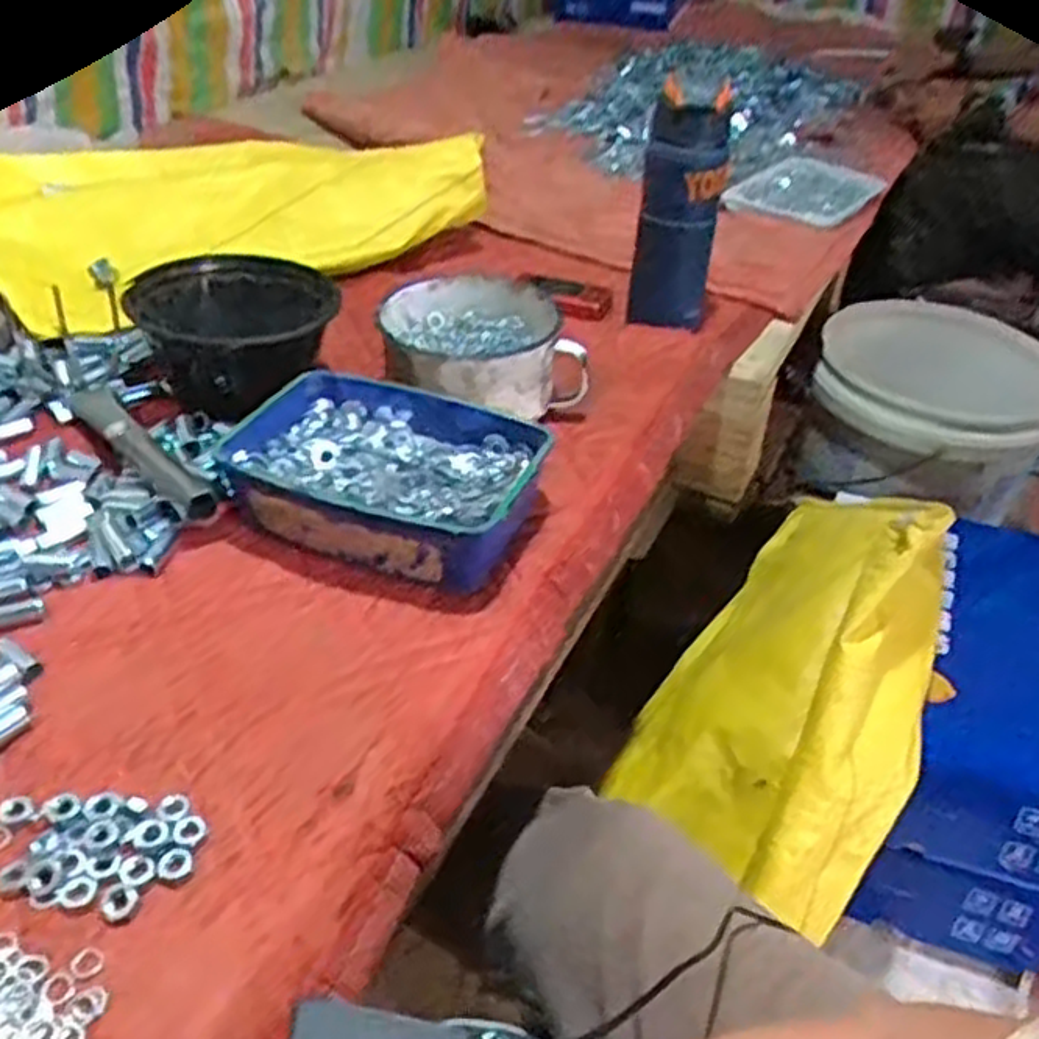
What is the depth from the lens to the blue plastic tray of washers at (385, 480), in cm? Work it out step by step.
Edges: (235, 427), (529, 517)
True size parallel to the image plane ≈ 21.7 cm
Size in the image = √((529 - 235)² + (517 - 427)²) = 307 px
Focal length ≈ 1000 px
Depth = focal length × true size / size in the image = 1000 × 21.7 / 307 = 70.7 cm
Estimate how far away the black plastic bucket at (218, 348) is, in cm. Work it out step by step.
Edges: (122, 305), (341, 305)
True size parallel to the image plane ≈ 17.9 cm
Size in the image = 341 - 122 = 219 px
Depth = focal length × true size / size in the image = 1000 × 17.9 / 219 = 81.7 cm
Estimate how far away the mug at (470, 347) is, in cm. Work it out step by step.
Edges: (378, 308), (589, 372)
True size parallel to the image plane ≈ 18.3 cm
Size in the image = √((589 - 378)² + (372 - 308)²) = 220 px
Depth = focal length × true size / size in the image = 1000 × 18.3 / 220 = 83.2 cm
